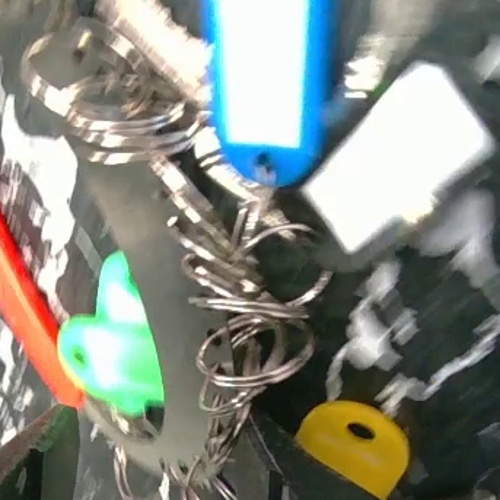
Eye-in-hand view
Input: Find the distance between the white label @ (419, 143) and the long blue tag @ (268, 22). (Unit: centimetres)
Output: 2.9 cm
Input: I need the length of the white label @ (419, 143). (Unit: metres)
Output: 0.030 m
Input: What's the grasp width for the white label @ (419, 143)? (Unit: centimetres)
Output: 1.7 cm
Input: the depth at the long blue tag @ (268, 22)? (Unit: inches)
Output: 3.8 in
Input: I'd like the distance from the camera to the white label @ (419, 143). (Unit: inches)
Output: 3.8 in
